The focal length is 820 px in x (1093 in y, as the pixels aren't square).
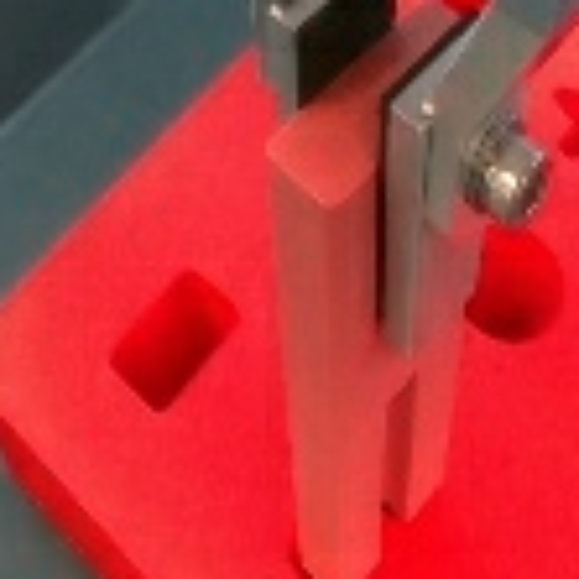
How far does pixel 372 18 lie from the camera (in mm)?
135

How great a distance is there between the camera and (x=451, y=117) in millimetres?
114

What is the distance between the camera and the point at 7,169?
35.5 cm

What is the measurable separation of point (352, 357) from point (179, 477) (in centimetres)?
9.0

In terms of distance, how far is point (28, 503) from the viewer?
0.277 m

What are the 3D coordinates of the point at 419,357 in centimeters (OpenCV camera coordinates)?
(2.7, 1.1, 16.5)

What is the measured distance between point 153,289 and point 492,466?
110 millimetres

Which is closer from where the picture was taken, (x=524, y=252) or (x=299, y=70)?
(x=299, y=70)

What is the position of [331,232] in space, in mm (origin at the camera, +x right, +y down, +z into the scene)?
(6, -6, 125)

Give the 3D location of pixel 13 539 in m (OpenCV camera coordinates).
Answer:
(-0.092, 0.063, 0.270)

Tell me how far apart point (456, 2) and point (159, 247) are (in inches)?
5.65

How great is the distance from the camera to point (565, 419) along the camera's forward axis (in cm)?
22.4

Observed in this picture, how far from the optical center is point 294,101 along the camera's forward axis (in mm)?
132

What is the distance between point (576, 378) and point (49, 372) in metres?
0.153

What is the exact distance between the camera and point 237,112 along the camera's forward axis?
29.1 cm

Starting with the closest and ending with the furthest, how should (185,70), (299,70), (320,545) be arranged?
(299,70)
(320,545)
(185,70)

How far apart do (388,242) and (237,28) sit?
27.4 centimetres

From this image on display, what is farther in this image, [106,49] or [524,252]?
[106,49]

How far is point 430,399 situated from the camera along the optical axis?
179 millimetres

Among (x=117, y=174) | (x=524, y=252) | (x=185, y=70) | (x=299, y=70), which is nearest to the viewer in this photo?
(x=299, y=70)

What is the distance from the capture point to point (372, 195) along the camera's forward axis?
0.128 m

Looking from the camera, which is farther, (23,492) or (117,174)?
(117,174)

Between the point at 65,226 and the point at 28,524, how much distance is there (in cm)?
10.1
